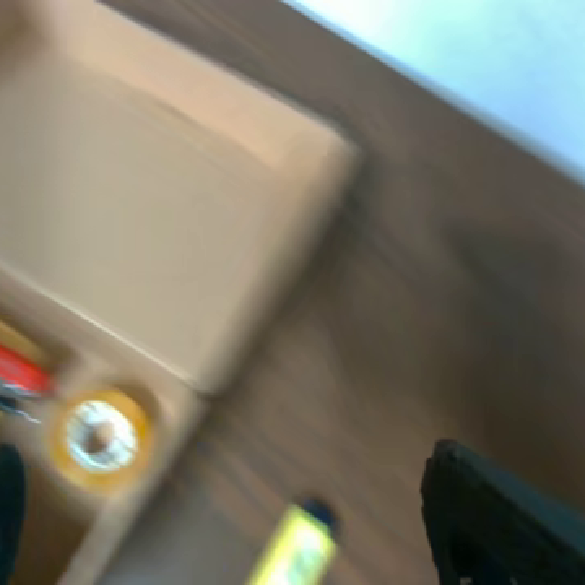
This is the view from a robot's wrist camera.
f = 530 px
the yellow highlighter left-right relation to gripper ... right
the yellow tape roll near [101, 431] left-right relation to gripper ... left
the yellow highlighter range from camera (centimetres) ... 29.2
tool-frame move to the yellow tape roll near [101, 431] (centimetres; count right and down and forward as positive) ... [-6.9, 13.0, 17.2]
